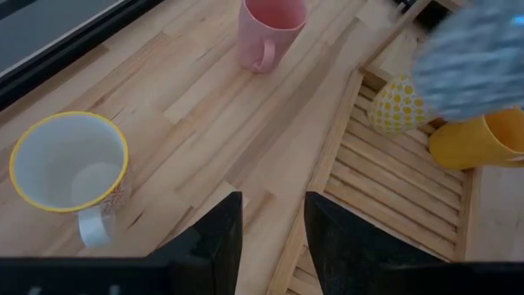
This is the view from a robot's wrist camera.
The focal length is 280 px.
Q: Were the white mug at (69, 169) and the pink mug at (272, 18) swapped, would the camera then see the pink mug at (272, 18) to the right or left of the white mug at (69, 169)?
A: Left.
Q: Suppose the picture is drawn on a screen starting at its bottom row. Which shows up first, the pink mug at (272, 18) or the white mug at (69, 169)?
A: The white mug.
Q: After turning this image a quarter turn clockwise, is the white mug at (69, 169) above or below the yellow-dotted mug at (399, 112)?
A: Above.
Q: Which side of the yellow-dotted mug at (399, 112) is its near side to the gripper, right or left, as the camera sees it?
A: Left.
